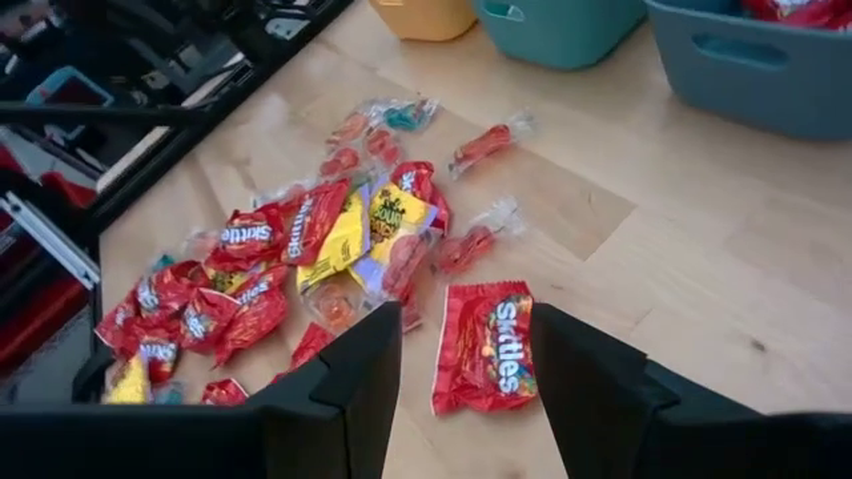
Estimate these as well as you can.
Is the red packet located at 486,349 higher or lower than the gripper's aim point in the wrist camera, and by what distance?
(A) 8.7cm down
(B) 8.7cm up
A
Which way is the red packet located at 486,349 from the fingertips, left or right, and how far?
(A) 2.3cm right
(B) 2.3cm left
A
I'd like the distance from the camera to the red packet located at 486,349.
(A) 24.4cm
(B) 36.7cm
A
